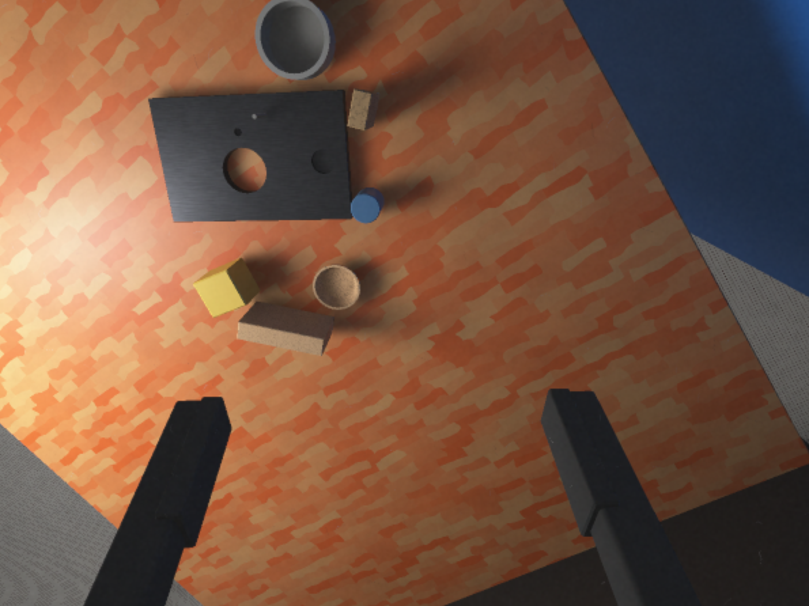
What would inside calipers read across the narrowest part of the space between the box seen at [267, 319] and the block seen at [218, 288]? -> 10mm.
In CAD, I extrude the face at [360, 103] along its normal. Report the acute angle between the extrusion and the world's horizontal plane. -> 89 degrees.
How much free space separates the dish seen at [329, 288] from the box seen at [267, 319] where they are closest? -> 18mm.
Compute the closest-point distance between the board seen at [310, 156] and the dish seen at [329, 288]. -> 49mm.
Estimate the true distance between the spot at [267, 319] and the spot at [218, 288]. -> 61mm.
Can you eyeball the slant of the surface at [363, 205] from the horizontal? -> 0 degrees.
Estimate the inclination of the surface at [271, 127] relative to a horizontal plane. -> 0 degrees.
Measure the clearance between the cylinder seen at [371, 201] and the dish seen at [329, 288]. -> 59mm.
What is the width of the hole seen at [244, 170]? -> 46mm.
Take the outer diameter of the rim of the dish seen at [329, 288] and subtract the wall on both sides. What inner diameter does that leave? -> 48mm.
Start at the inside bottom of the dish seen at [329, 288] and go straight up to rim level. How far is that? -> 14mm.
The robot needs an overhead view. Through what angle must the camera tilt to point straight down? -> 24 degrees.
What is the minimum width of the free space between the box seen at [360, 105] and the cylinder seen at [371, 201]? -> 61mm.
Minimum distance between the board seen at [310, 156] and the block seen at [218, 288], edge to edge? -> 44mm.
